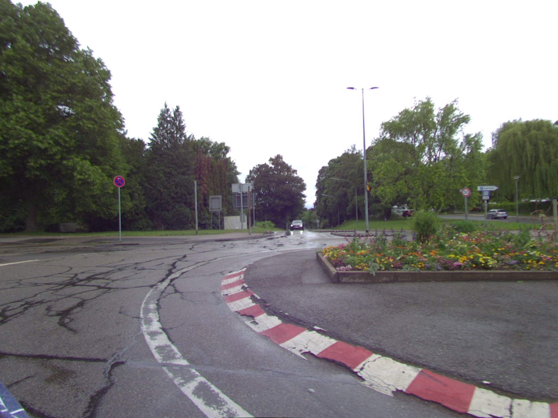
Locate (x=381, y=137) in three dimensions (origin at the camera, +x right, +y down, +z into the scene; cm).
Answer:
(1377, -935, 4747)

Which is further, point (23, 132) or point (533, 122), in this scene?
point (533, 122)

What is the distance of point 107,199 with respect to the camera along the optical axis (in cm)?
2711

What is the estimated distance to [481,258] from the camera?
6.48 metres

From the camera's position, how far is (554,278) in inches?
242

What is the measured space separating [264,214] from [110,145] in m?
54.7

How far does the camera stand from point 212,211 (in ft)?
113

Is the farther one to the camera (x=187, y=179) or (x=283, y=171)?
(x=283, y=171)

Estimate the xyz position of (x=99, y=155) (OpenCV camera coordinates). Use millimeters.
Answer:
(-13494, -3891, 25620)

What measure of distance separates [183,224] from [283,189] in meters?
43.2

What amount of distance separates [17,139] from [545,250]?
25.3 m

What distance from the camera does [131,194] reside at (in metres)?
34.5

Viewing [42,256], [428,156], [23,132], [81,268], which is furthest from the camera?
[428,156]

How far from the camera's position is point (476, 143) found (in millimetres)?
45100

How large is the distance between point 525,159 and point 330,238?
4651cm

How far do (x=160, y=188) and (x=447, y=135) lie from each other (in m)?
35.6

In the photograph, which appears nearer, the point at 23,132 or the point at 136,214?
the point at 23,132

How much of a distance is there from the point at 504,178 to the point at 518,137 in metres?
6.81

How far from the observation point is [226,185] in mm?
47163

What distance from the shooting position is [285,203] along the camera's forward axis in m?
76.9

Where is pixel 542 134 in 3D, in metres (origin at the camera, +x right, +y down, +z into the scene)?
(38.25, -10.55, 52.15)

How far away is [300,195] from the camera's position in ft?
262

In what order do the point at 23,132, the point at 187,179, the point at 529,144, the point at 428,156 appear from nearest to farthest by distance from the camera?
the point at 23,132
the point at 187,179
the point at 428,156
the point at 529,144
